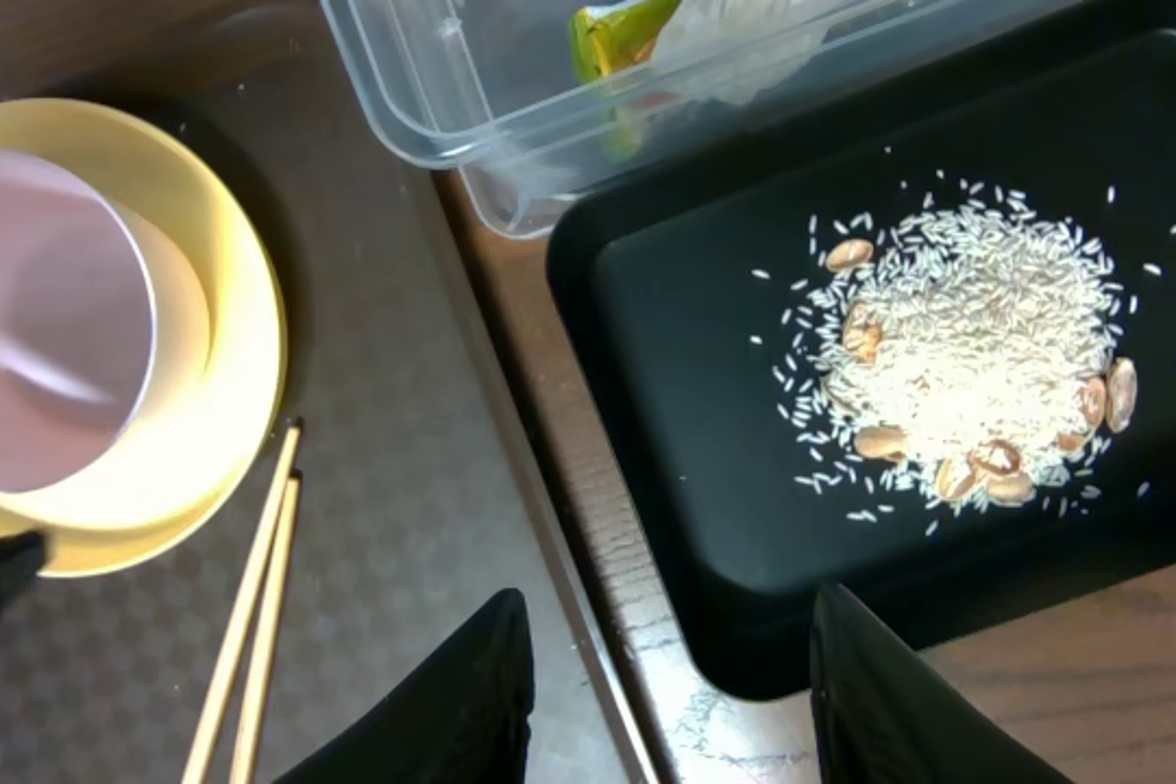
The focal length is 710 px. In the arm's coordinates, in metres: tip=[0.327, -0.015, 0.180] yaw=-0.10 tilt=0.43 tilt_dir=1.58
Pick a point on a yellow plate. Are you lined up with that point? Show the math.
Yellow plate: at (86, 138)
Spot straight below the gripper: (683, 475)
Error right in the picture: about -0.236 m
Error up in the picture: about 0.131 m
Picture right, in the arm's axes = (cos(yaw), sin(yaw)) = (cos(-0.10), sin(-0.10)) = (0.995, -0.100)
Picture up, in the arm's axes = (-sin(yaw), cos(yaw)) = (0.100, 0.995)
Move = error right * picture right + error up * picture up = -0.236 * (0.995, -0.100) + 0.131 * (0.100, 0.995) = (-0.222, 0.154) m
Goal = tip + move = (0.327, -0.015) + (-0.222, 0.154) = (0.105, 0.139) m
Length of the move = sqrt((-0.222)^2 + 0.154^2) = 0.270 m
Lined up (within 0.02 m)? 0.270 >= 0.02, so no
